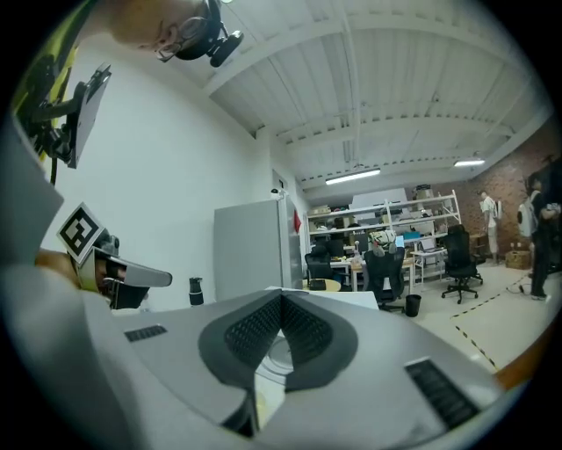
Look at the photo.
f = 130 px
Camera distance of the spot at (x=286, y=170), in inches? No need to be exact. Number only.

82

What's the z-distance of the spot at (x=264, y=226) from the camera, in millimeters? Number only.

788

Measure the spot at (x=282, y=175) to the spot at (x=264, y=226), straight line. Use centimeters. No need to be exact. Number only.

132

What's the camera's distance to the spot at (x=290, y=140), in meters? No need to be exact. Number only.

2.08

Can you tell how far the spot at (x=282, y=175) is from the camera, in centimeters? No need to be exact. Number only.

188

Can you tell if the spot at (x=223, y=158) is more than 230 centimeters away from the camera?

No

